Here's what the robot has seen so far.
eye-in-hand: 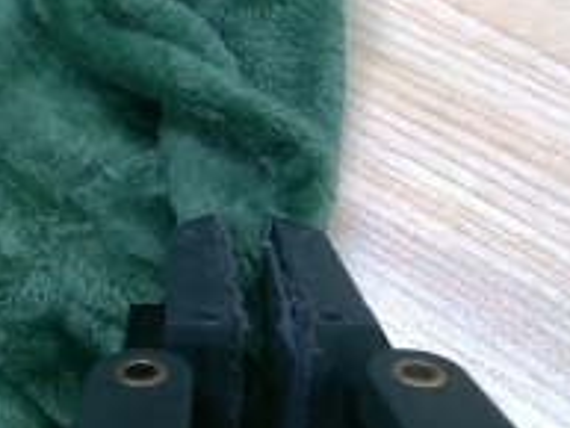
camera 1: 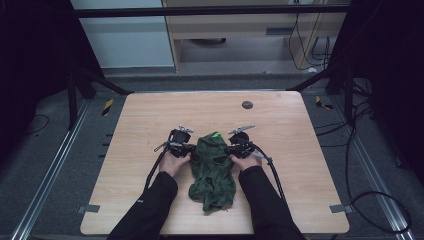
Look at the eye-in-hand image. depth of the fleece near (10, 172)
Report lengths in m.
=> 0.101 m
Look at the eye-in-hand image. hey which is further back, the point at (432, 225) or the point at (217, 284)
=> The point at (432, 225)
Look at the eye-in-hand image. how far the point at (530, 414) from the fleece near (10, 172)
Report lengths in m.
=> 0.092 m
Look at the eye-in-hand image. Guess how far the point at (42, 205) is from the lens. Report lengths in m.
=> 0.097 m
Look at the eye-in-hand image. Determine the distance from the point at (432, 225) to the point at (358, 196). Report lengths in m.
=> 0.014 m
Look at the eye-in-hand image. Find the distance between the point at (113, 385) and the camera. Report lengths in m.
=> 0.063 m
